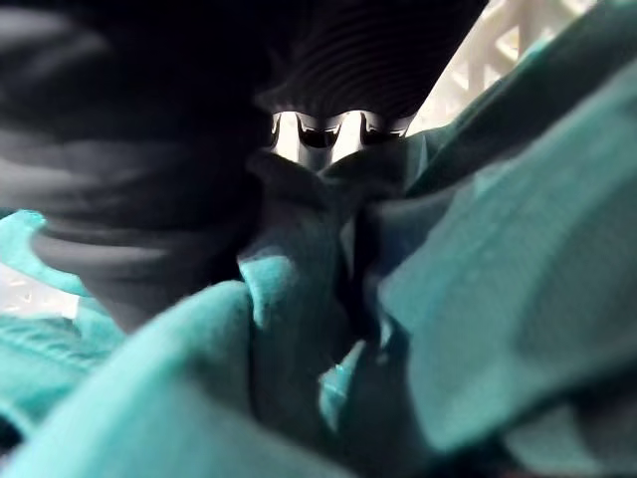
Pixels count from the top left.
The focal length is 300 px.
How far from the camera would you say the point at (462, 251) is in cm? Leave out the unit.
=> 4.8
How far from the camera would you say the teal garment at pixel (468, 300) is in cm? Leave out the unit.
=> 4.6
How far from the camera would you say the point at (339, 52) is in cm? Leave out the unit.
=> 6.9
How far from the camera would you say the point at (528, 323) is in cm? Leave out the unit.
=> 4.1
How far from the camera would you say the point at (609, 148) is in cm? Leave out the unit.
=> 3.8
